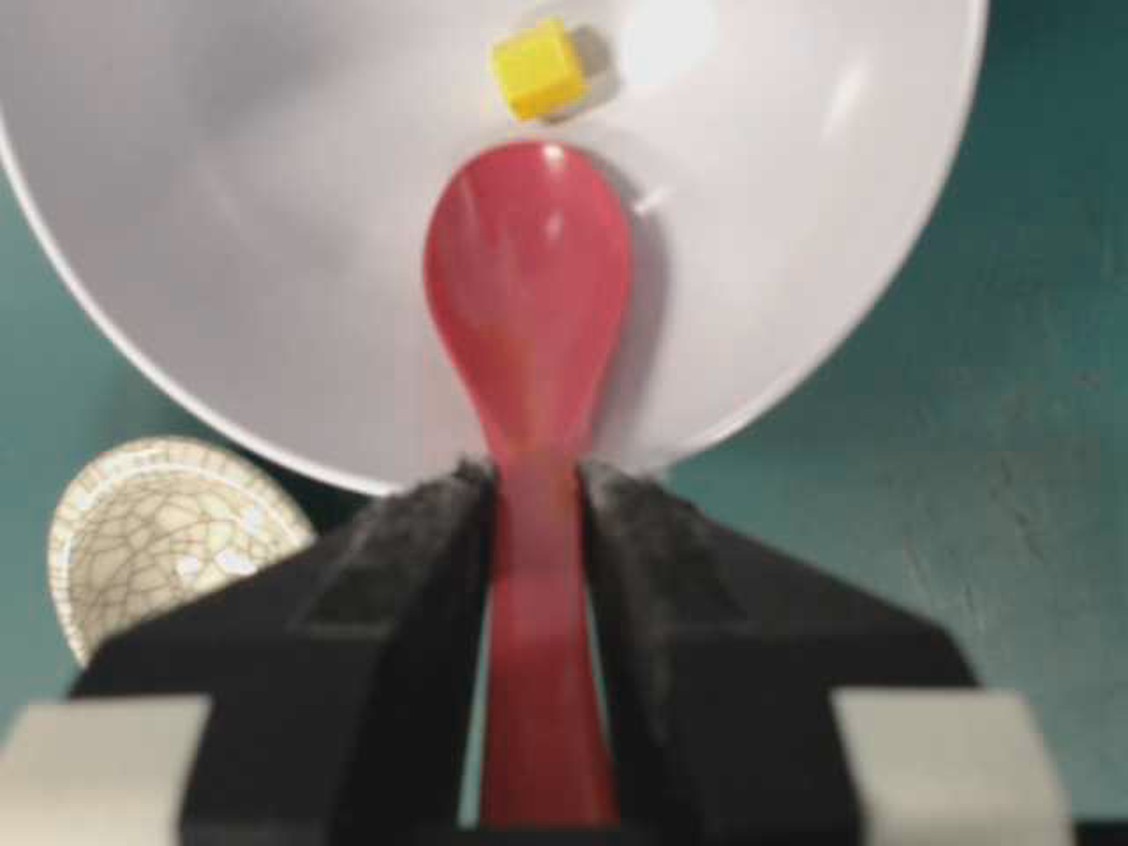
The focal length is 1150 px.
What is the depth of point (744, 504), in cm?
24.6
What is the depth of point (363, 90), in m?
0.213
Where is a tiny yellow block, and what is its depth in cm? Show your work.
Location: (538, 69)
Opposite edges: (520, 33), (557, 107)
Size in the image = √((557 - 520)² + (107 - 33)²) = 83 px
Actual size ≈ 1.4 cm
Depth = focal length · actual size / size in the image = 1150 · 1.4 / 83 = 19.4 cm
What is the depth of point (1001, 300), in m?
0.228
